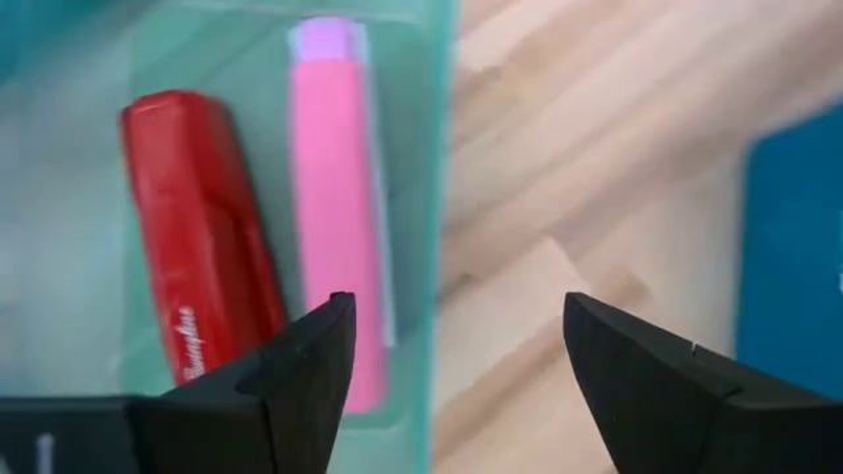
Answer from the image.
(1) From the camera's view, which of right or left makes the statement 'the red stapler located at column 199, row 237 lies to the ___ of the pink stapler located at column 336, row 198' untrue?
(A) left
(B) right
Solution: B
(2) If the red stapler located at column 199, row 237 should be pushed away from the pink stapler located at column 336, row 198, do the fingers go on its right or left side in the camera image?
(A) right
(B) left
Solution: A
